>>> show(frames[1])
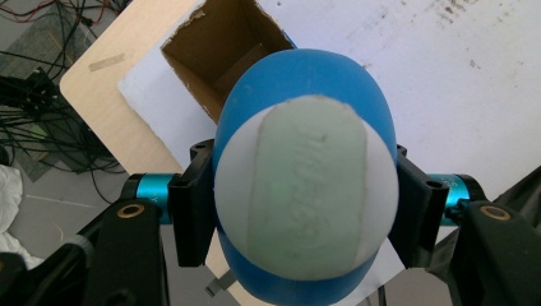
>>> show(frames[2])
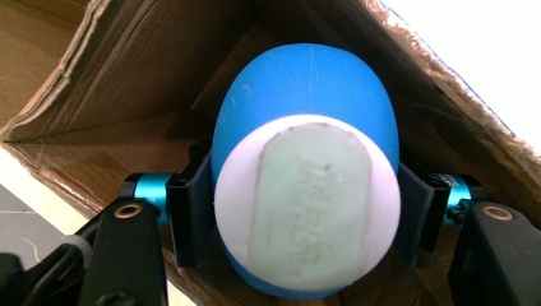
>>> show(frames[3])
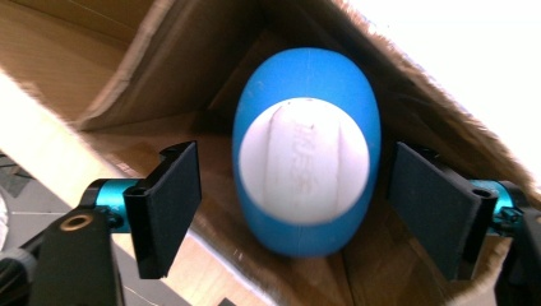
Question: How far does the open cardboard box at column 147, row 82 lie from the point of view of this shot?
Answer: 0.118 metres

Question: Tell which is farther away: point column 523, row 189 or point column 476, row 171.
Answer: point column 476, row 171

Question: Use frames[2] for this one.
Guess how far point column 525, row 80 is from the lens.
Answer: 0.216 metres

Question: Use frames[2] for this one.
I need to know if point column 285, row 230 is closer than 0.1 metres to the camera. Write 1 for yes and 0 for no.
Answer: 1

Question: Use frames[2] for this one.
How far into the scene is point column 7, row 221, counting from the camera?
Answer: 1.101 metres

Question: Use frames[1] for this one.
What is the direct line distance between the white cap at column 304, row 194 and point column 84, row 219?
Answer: 1.484 metres

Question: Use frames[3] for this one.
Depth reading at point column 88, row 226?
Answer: 0.061 metres

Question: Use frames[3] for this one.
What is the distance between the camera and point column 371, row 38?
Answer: 0.090 metres

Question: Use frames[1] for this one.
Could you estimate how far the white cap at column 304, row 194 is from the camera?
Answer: 0.067 metres

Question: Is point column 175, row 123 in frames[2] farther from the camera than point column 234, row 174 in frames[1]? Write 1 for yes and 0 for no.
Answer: 1

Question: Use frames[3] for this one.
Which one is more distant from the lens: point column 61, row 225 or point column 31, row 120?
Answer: point column 31, row 120

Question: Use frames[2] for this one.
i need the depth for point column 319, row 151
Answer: 0.062 metres

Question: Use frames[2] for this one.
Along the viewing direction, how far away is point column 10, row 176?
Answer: 0.297 metres

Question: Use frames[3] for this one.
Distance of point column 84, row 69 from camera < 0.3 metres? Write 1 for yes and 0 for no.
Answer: 1

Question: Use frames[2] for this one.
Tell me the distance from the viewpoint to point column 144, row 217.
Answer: 0.067 metres

